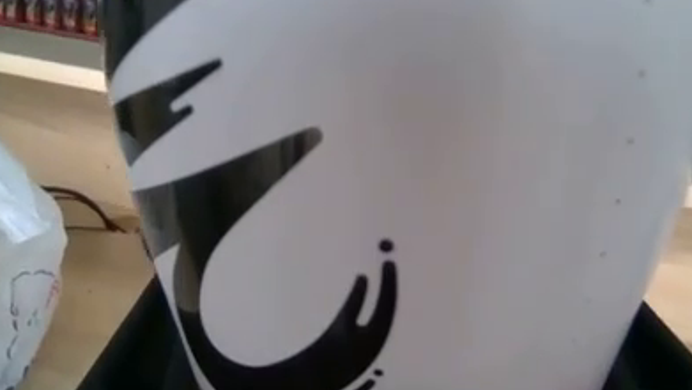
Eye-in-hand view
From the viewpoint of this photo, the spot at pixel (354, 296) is 6.2 centimetres away.
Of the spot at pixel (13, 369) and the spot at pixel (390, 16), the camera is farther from the spot at pixel (13, 369).
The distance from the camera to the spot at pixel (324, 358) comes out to 6.5 centimetres.
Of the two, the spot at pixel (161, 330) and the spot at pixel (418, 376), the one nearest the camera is the spot at pixel (418, 376).
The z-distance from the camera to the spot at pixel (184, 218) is 6.5 centimetres.
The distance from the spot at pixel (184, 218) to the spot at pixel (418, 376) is 3.2 centimetres.
